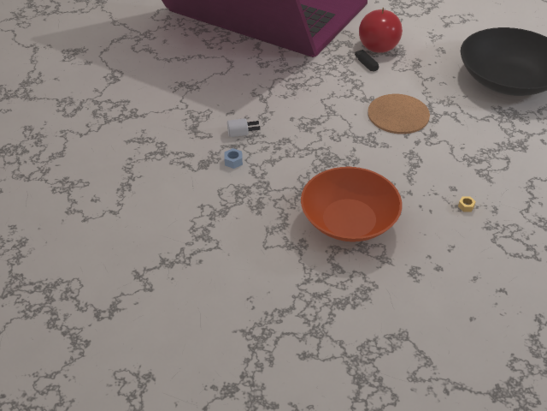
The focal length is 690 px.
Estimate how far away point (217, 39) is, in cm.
123.3
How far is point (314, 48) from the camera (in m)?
1.169
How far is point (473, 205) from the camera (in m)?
0.927
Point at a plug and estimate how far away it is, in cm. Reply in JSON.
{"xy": [367, 60], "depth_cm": 116.0}
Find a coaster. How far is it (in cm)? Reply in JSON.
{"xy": [398, 114], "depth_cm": 107.4}
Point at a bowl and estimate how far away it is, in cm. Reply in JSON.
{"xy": [351, 203], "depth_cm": 94.0}
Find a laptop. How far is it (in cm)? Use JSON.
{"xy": [276, 20], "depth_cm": 113.1}
